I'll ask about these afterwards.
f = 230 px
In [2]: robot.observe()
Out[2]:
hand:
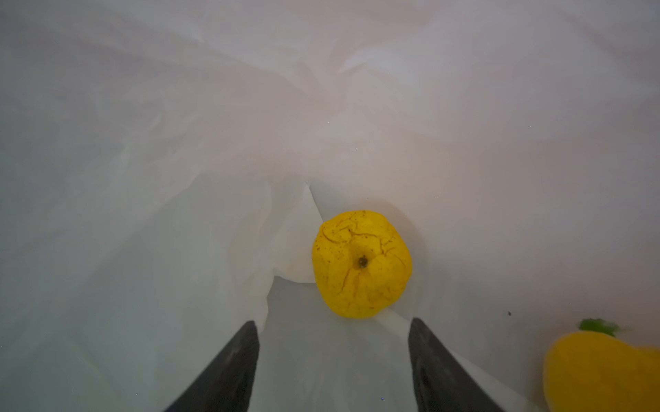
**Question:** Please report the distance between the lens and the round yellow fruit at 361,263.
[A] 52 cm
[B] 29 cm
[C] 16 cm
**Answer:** [C]

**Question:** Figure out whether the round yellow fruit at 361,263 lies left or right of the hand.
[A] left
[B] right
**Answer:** [B]

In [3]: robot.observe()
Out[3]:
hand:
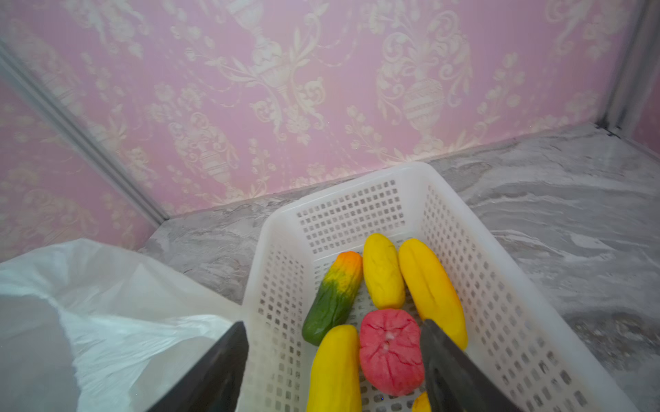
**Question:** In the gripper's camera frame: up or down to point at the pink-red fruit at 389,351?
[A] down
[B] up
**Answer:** [A]

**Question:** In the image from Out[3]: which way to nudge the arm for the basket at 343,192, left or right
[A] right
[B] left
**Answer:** [A]

